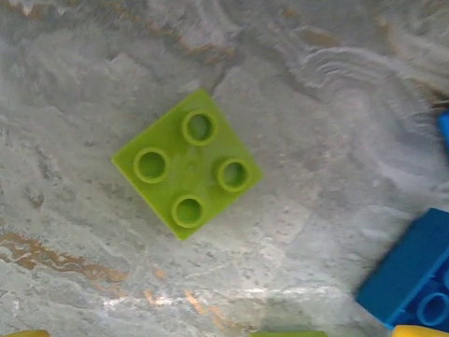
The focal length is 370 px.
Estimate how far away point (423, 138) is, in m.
0.140
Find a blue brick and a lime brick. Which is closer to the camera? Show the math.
Blue brick: pixel (444, 266), depth: about 13.3 cm
Lime brick: pixel (189, 165), depth: about 10.3 cm
Depths: 10.3 < 13.3
Closer: lime brick
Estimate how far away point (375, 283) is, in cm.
14.4
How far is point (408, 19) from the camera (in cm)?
12.7
